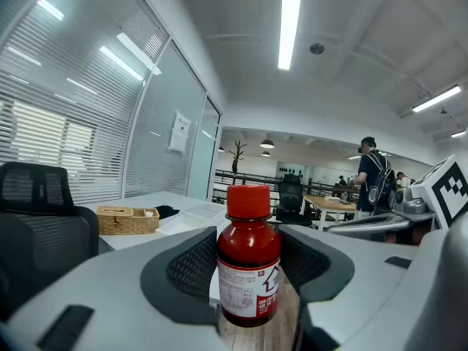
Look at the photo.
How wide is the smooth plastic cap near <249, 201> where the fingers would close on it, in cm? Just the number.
3
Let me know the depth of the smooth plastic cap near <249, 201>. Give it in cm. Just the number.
8
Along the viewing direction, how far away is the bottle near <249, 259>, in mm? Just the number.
70
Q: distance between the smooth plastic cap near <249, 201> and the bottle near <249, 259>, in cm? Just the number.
4
